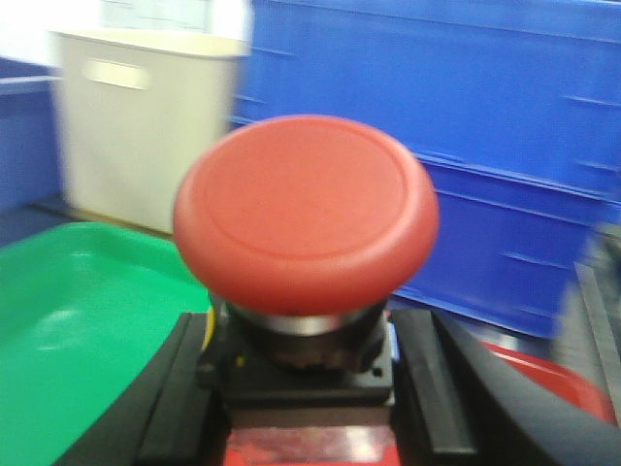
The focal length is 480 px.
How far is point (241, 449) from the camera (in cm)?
10.3
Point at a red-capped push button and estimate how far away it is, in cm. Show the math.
Position in the image: (307, 214)
Opposite edges: (175, 216), (438, 216)
Size in the image = 438 - 175 = 263 px
Actual size ≈ 4.4 cm
Distance from the camera = focal length × actual size / size in the image = 480 × 4.4 / 263 = 8.0 cm
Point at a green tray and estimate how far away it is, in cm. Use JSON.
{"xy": [95, 293], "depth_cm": 48.6}
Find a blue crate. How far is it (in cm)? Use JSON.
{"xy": [29, 145], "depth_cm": 64.6}
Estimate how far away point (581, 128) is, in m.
0.428
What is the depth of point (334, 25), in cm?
47.9
